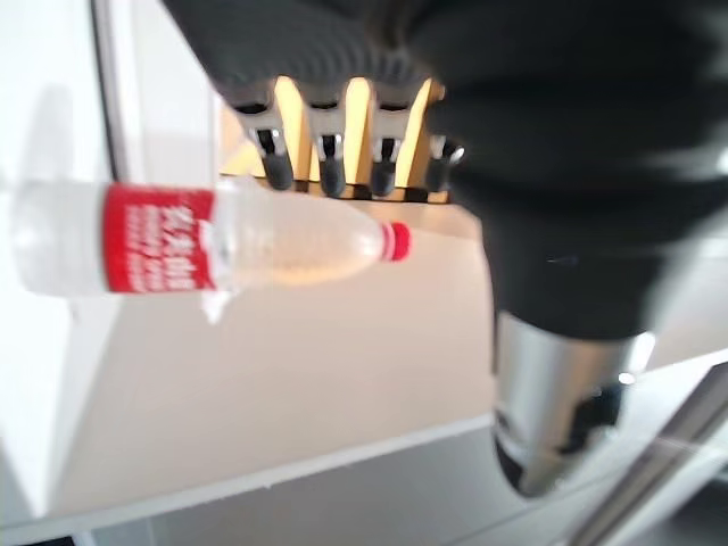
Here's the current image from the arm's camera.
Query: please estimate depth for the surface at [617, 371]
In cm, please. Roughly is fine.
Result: Approximately 8 cm.
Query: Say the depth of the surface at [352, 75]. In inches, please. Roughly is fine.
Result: Approximately 3 in.
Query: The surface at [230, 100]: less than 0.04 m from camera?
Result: No.
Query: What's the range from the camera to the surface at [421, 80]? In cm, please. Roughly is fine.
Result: Approximately 9 cm.
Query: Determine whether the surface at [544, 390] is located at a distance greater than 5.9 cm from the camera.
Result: Yes.
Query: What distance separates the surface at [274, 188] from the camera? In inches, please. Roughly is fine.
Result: Approximately 7 in.
